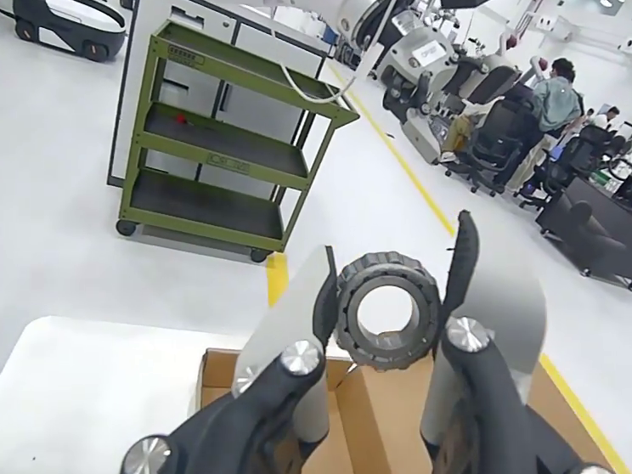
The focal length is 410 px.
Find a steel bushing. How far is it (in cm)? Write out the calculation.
Pixel: (393, 349)
Endpoints: (385, 370), (392, 251)
Apparent size = √((392 − 385)² + (370 − 251)²) = 119 px
Actual size ≈ 3.6 cm
Depth = focal length × actual size ÷ apparent size = 410 × 3.6 ÷ 119 = 12.4 cm
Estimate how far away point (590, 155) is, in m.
3.552
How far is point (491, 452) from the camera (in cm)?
6.6
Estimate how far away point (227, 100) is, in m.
1.612
